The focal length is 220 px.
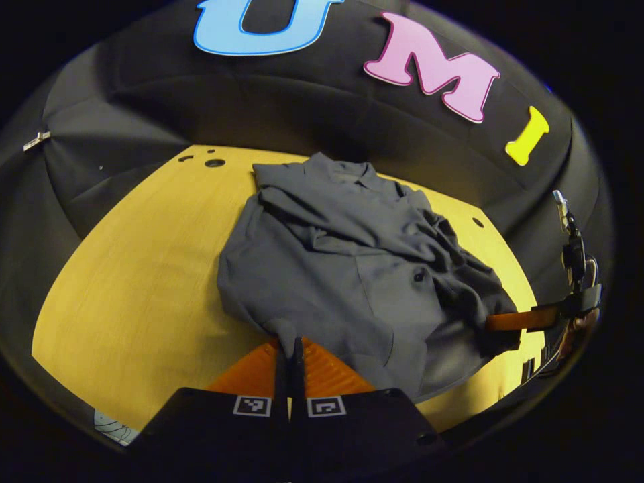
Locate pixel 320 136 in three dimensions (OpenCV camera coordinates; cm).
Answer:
(0.6, -31.3, 50.4)

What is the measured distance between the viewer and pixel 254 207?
33.1 cm

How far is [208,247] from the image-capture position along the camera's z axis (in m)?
0.268

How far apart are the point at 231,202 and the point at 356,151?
0.381 meters

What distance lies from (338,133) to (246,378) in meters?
0.575

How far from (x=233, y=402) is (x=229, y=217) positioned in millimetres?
315

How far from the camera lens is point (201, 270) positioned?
0.239 metres

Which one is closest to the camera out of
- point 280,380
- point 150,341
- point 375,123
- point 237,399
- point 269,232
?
point 237,399

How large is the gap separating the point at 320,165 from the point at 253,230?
305mm

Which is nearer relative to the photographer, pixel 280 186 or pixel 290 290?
pixel 290 290

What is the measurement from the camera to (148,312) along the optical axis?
0.569ft

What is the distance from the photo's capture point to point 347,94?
0.380 meters

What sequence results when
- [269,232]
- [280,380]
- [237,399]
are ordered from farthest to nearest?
[269,232]
[280,380]
[237,399]

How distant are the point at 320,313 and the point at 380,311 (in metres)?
0.078

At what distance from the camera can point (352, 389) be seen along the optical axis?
80 millimetres

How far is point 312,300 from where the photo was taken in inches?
9.78

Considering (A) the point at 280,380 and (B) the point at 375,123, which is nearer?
(A) the point at 280,380

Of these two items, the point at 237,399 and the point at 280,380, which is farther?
the point at 280,380

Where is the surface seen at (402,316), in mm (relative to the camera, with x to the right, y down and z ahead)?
(109, 109, 253)

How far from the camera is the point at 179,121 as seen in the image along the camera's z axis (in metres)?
0.416

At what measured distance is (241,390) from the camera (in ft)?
0.237

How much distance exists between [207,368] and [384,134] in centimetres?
62.8

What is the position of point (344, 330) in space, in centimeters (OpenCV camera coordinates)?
(2.8, 11.4, 22.5)
